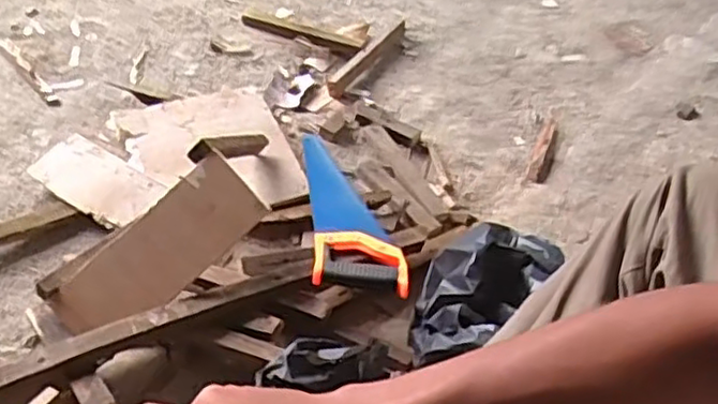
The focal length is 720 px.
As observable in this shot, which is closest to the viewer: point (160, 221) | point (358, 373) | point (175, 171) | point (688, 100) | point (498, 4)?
point (358, 373)

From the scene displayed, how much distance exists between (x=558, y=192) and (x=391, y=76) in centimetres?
40.1

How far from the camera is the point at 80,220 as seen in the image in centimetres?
105.8

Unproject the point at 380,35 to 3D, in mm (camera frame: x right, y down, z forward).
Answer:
(44, -333, 1471)

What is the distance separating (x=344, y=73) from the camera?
1.373 meters

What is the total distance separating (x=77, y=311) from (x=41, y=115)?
494 millimetres

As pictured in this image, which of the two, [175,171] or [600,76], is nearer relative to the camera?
[175,171]

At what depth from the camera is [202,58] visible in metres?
1.389

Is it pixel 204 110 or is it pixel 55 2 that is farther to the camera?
pixel 55 2

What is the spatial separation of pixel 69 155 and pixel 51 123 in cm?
14.5

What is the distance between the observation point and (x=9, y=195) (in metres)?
1.105

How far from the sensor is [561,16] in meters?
1.571

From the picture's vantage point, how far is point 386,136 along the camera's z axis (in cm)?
122.3

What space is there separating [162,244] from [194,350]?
13.7 cm

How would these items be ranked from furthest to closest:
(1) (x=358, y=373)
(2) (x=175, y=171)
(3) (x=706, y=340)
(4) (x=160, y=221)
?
(2) (x=175, y=171) → (4) (x=160, y=221) → (1) (x=358, y=373) → (3) (x=706, y=340)

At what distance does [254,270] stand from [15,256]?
35.8 cm

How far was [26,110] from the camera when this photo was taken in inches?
49.03

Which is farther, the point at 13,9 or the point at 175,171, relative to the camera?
the point at 13,9

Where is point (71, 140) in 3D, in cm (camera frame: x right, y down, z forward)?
(-45.9, -9.7, 115.1)

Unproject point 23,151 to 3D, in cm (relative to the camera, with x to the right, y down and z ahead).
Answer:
(-54.8, -8.2, 117.6)

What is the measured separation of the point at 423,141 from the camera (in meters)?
1.256

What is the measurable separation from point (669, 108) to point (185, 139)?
88.4 centimetres

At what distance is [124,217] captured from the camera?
1059 millimetres
